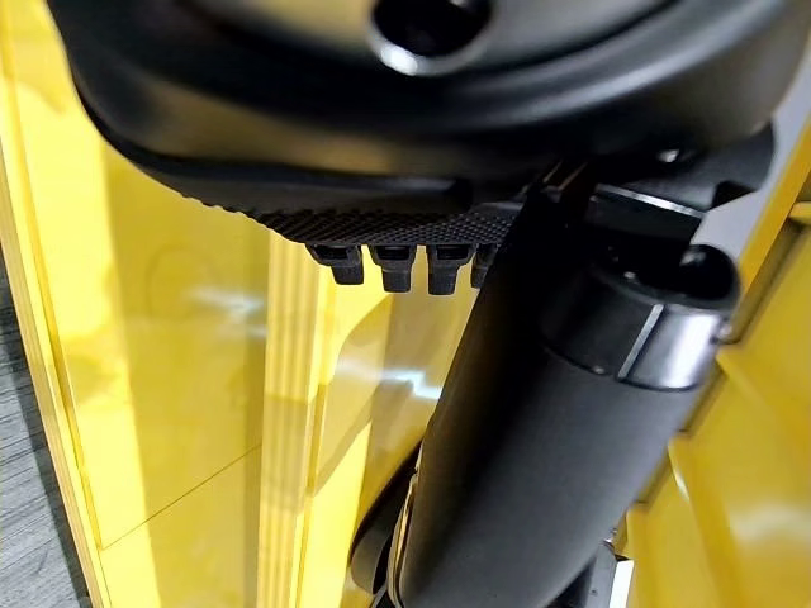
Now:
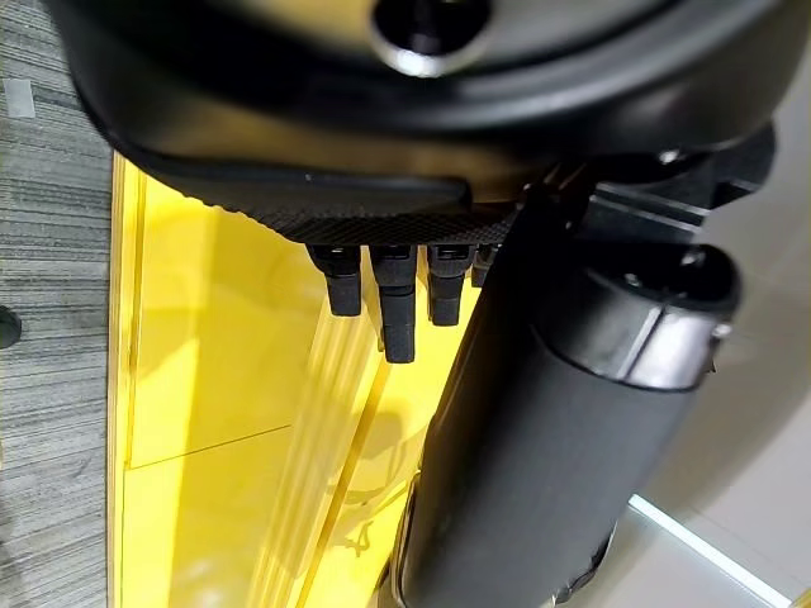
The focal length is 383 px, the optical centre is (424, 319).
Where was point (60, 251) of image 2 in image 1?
out of view
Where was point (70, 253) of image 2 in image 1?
out of view
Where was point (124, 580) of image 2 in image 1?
out of view
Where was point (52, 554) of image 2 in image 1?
out of view
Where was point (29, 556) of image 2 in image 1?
out of view
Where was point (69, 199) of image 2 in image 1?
out of view
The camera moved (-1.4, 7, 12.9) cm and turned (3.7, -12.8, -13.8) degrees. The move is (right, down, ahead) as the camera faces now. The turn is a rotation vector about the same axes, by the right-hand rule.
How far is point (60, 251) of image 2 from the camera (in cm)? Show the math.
In image 1: out of view, so can't triangulate
Estimated depth ≈ 56.2 cm
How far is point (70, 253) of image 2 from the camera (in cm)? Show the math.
In image 1: out of view, so can't triangulate
Estimated depth ≈ 57.1 cm
